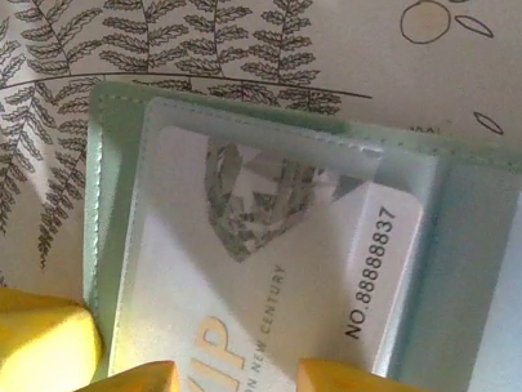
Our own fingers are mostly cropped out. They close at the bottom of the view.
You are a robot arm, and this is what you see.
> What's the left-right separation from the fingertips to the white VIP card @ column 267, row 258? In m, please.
0.006m right.
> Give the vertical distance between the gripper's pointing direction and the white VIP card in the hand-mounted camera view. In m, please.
0.020m up.
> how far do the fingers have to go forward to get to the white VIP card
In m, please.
0.013m.
